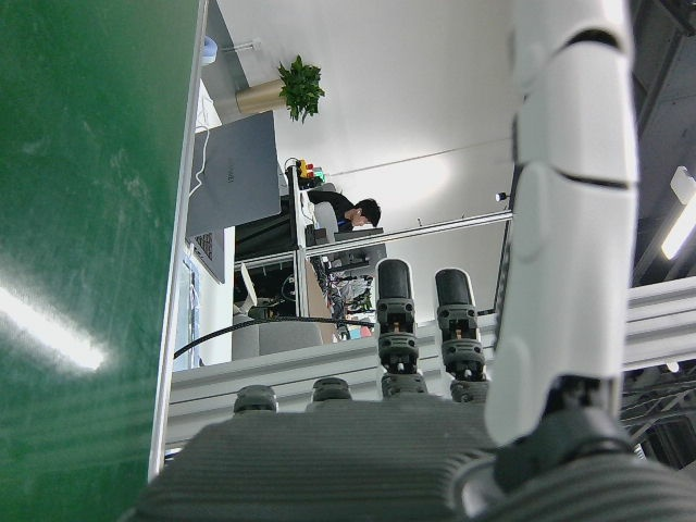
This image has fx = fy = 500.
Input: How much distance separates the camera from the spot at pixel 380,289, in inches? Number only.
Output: 9
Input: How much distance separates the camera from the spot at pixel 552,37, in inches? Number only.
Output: 3
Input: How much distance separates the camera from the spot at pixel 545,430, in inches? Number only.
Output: 3
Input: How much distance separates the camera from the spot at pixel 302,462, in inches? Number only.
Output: 3
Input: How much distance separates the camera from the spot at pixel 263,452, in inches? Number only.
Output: 3
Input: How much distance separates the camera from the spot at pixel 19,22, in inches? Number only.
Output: 9
